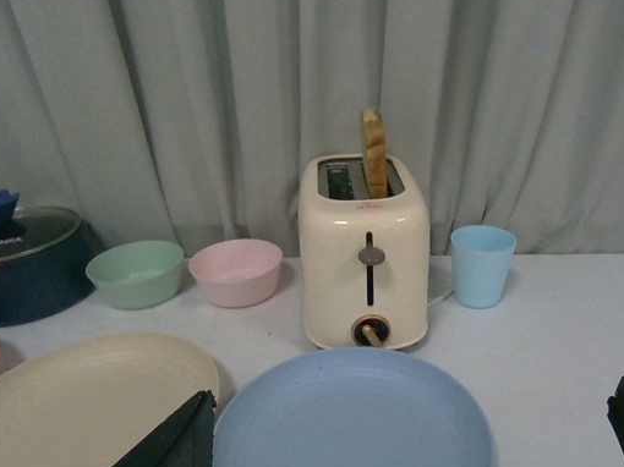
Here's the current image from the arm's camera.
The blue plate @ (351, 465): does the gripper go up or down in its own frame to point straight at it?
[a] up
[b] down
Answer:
b
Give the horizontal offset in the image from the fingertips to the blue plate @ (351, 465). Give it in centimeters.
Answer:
1.1 cm left
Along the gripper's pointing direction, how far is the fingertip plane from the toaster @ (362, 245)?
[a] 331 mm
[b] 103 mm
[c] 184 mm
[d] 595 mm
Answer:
a
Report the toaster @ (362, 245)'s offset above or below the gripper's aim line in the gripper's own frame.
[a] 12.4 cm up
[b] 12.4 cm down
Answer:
b
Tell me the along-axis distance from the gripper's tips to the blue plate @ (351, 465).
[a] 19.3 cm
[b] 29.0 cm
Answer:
a
